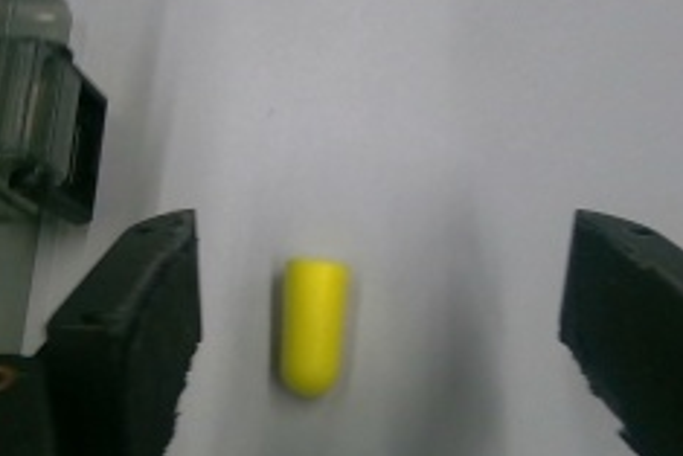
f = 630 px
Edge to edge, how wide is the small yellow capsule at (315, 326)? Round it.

To fit around the small yellow capsule at (315, 326), the fingers should spread 1 cm.

